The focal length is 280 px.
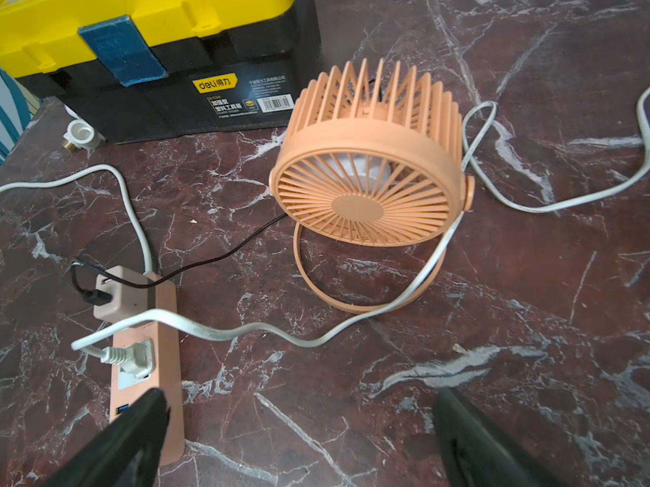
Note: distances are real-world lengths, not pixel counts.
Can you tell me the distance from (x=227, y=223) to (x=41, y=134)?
486 mm

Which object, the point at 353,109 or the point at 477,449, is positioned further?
the point at 353,109

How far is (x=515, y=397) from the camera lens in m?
0.215

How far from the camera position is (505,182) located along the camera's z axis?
280mm

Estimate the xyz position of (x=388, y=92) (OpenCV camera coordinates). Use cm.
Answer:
(3.5, -8.0, 16.5)

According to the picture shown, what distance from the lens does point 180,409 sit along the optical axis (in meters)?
0.249

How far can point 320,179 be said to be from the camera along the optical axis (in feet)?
0.614

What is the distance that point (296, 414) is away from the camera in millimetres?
234

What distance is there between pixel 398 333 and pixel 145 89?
374mm

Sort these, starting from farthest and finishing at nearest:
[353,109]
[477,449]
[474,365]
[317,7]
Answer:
[317,7] → [474,365] → [353,109] → [477,449]

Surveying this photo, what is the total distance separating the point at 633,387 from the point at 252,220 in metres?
0.326

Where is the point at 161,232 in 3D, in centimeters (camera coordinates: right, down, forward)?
(-20.4, -1.3, 33.8)

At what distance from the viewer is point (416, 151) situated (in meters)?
0.153

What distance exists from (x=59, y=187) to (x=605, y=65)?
715 mm

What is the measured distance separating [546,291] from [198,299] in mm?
311

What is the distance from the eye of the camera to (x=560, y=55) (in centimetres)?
32.5

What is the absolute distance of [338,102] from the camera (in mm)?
164

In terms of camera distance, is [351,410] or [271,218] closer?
[351,410]

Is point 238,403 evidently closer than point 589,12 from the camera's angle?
Yes

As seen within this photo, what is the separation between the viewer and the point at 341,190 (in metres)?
0.190

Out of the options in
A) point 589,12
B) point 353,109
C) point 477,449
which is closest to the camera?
point 477,449

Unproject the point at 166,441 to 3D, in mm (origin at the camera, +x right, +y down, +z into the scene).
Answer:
(-132, 154, 227)

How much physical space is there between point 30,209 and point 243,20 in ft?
1.475
